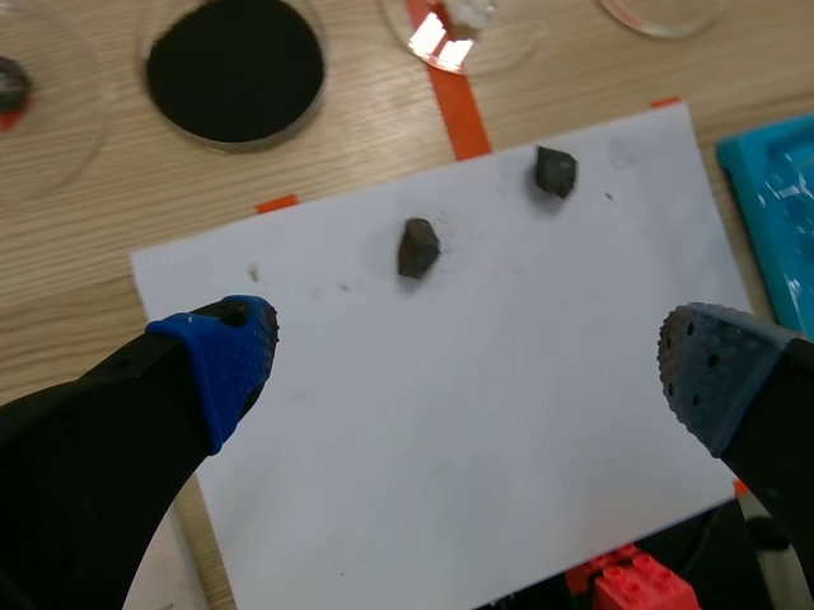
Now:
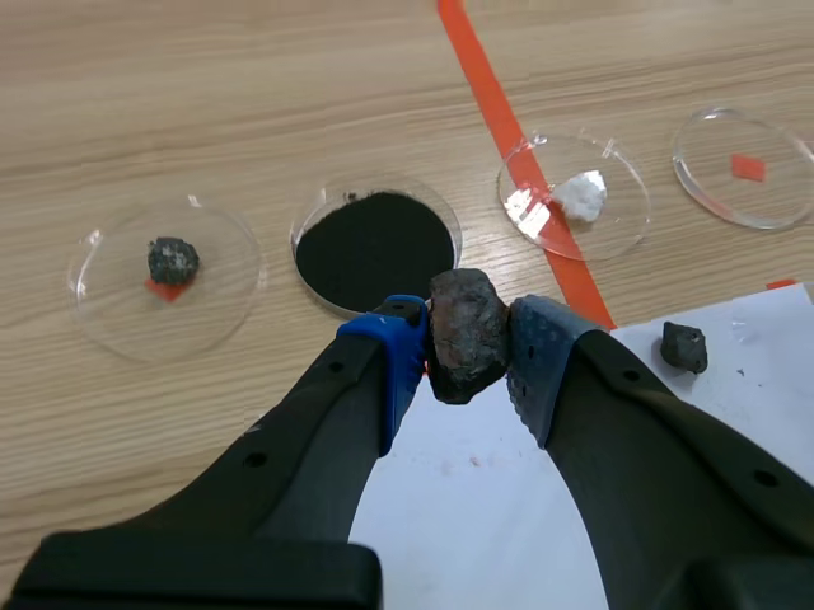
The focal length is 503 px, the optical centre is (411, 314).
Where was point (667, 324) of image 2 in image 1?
[540, 149]
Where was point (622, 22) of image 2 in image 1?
out of view
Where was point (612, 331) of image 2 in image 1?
[488, 154]
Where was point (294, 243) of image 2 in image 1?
[142, 58]
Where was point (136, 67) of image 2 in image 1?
out of view
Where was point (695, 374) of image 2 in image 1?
[561, 198]
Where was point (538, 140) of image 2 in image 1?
out of view
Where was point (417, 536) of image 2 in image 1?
[290, 355]
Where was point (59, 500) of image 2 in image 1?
out of view
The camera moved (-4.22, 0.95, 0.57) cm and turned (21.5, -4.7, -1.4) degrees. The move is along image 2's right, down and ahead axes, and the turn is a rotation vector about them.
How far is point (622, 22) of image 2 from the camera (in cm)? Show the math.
Same point in image 1: out of view, so can't triangulate
Estimated depth ~ 37.0 cm
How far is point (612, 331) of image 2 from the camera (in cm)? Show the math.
Same point in image 1: (488, 154)
Lens distortion: small
Corrected for the turn = (488, 154) rotated by (-21.5, 4.7, 1.4) degrees = (528, 349)
Disparity in x = 528 - 612 = -84 px
Pixels from centre = 528 - 411 = 117 px
Depth = (focal length * move right - pixels from centre * move ahead) / disparity = (503 * (-4.22) - 117 * 0.57) / (-84) = (-2122.66 - 66.69) / (-84) = -2189.35 / (-84) = 26.1 cm
